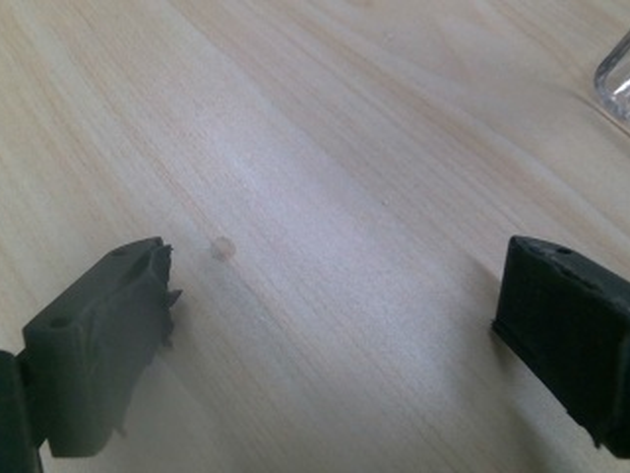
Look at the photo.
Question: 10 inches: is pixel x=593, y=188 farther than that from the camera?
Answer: nope

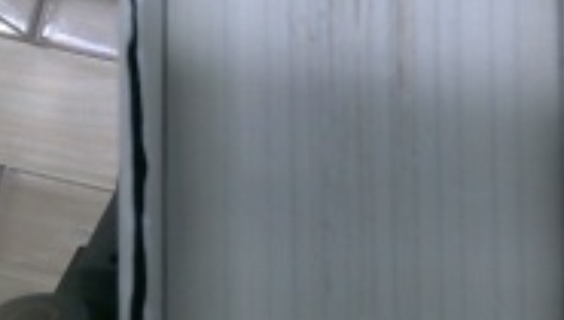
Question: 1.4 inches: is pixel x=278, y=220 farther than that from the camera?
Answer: yep

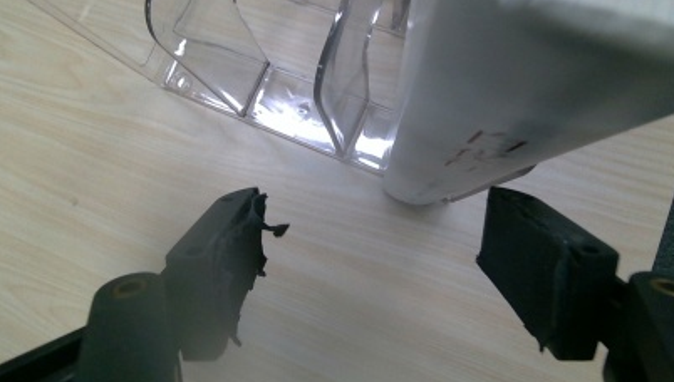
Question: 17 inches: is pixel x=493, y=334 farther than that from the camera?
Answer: nope

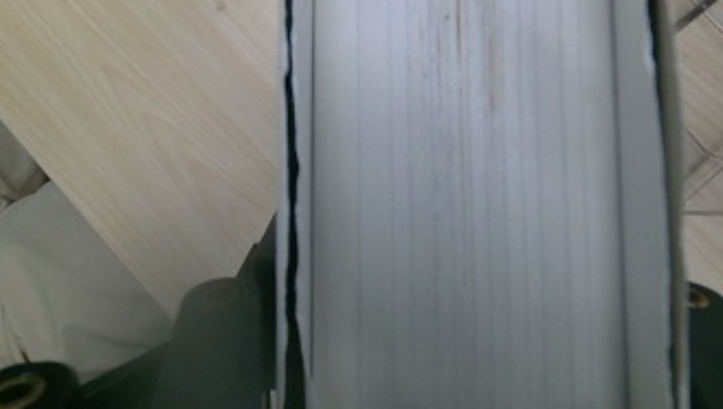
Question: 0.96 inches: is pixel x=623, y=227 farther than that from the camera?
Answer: yep

